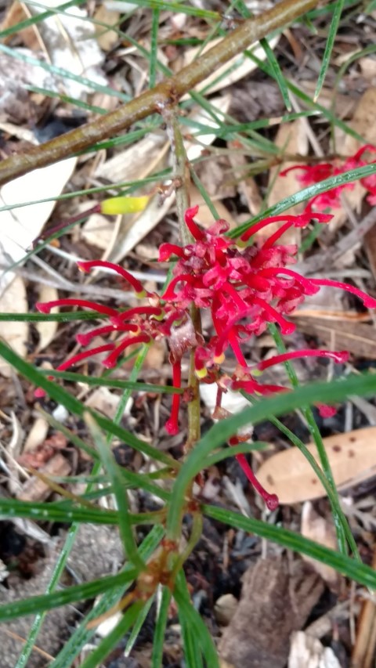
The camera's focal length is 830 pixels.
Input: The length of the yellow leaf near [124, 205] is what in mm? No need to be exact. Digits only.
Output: 14
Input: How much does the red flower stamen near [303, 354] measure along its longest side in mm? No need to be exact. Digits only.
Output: 22
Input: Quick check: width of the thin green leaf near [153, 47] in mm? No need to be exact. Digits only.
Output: 2
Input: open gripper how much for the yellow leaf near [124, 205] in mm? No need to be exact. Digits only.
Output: 4
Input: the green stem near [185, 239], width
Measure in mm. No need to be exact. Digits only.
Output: 3
